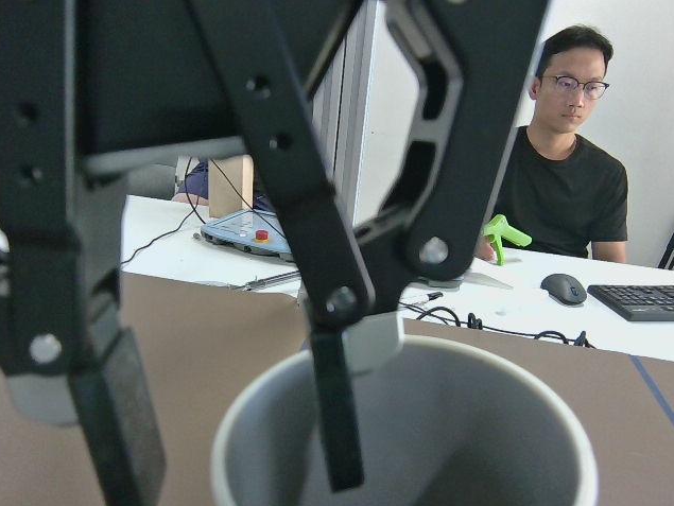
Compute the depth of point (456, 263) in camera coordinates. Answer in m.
0.095 metres
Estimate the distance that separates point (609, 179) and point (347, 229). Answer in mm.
1481 millimetres
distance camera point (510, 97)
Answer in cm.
8.8 centimetres
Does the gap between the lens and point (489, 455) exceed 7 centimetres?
Yes
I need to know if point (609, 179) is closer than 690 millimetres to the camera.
No
